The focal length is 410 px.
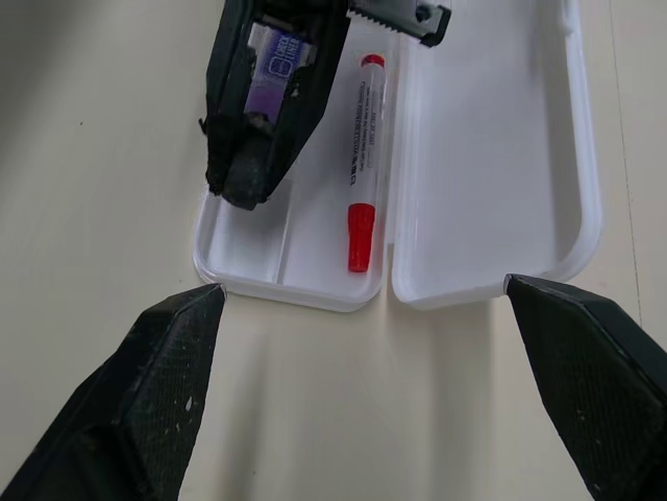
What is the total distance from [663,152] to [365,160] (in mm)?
224

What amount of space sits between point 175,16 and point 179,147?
8.3cm

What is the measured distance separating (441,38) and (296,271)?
0.113m

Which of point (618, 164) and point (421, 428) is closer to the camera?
point (421, 428)

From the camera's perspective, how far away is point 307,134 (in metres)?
0.157

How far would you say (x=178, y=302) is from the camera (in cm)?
8.4

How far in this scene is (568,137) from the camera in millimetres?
127

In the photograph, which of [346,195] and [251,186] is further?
[346,195]

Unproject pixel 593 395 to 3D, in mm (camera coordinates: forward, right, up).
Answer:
(69, 45, -25)

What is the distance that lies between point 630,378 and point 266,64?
20.1 cm

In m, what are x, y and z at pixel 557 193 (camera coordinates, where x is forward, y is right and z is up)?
(0.126, 0.071, 0.018)

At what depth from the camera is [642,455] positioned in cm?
5.9

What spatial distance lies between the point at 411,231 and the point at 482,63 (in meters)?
0.081

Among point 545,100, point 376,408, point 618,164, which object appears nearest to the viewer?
point 545,100

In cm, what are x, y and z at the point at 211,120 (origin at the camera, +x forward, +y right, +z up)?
(14.4, -4.1, 4.6)

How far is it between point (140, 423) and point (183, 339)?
0.064 ft

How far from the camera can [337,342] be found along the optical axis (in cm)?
18.6

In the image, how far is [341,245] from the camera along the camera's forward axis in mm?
200

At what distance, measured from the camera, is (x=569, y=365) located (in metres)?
0.076

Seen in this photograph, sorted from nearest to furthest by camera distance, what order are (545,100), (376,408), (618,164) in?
(545,100)
(376,408)
(618,164)

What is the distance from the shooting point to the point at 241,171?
0.502ft

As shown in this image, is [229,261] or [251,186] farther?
[229,261]

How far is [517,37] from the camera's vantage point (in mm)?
164
